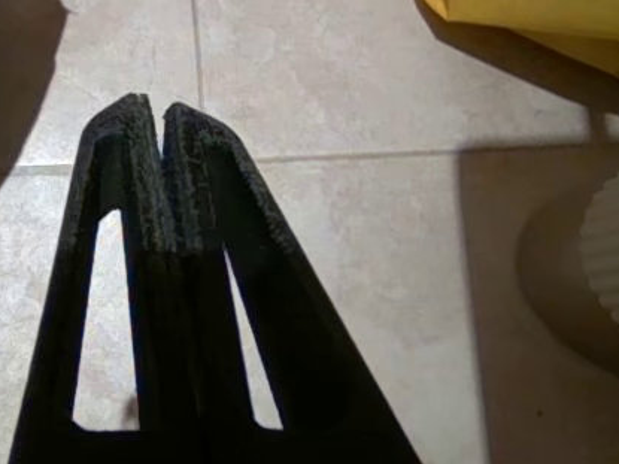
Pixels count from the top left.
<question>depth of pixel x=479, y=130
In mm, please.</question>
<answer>723 millimeters</answer>
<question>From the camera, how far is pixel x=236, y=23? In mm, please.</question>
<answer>690 millimeters</answer>
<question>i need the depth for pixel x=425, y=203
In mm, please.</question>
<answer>708 millimeters</answer>
